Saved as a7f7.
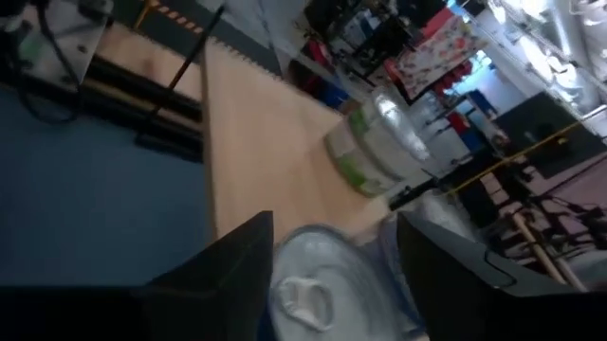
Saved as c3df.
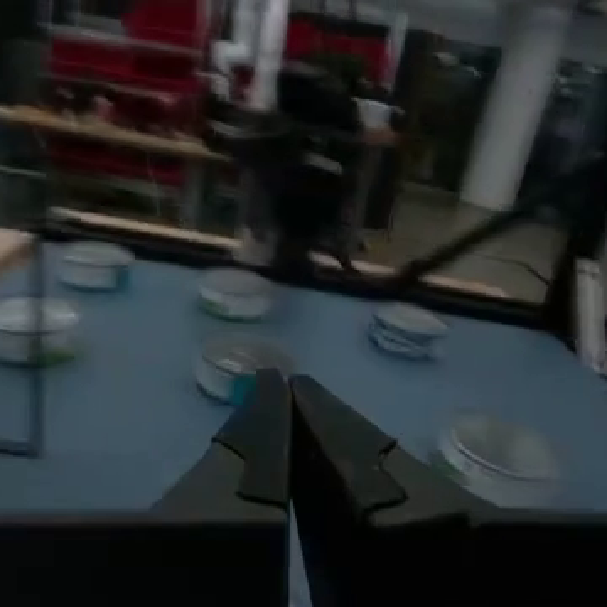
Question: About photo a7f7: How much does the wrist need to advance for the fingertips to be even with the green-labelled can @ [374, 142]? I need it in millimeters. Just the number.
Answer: 160

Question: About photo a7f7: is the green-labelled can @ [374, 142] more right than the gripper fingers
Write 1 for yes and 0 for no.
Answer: 1

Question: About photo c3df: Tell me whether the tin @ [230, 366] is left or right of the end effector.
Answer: left

